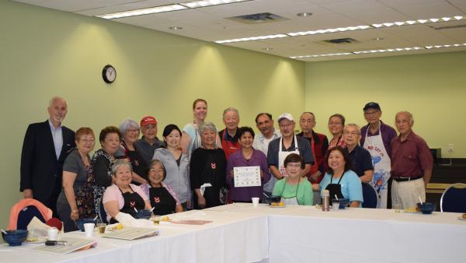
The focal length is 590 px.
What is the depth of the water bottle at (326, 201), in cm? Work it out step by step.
Edges: (326, 189), (325, 211)
True size ≈ 17.6 cm
Size in the image = √((326 - 325)² + (211 - 189)²) = 22 px
Distance = focal length × true size / size in the image = 590 × 17.6 / 22 = 472.0 cm
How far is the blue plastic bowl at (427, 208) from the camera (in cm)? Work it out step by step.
Edges: (417, 208), (435, 208)
True size ≈ 13.5 cm
Size in the image = 435 - 417 = 18 px
Distance = focal length × true size / size in the image = 590 × 13.5 / 18 = 442.5 cm
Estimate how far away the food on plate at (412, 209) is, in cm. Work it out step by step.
Edges: (404, 209), (419, 209)
True size ≈ 11.5 cm
Size in the image = 419 - 404 = 15 px
Distance = focal length × true size / size in the image = 590 × 11.5 / 15 = 452.3 cm
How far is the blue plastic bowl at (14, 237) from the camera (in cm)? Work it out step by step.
Edges: (1, 236), (27, 235)
True size ≈ 14.5 cm
Size in the image = √((27 - 1)² + (236 - 235)²) = 26 px
Distance = focal length × true size / size in the image = 590 × 14.5 / 26 = 329.0 cm
